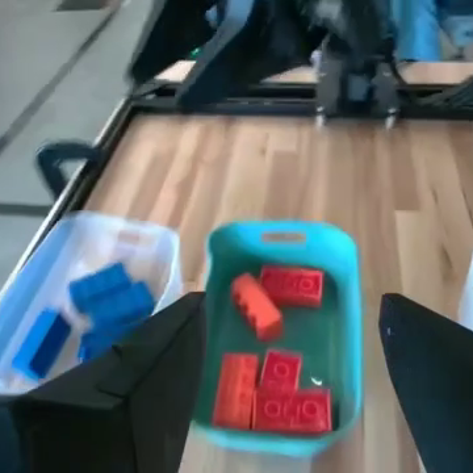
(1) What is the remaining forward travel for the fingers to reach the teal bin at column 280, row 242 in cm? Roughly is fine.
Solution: Approx. 31 centimeters
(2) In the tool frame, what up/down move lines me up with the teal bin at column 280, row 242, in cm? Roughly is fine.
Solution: 9 centimeters down
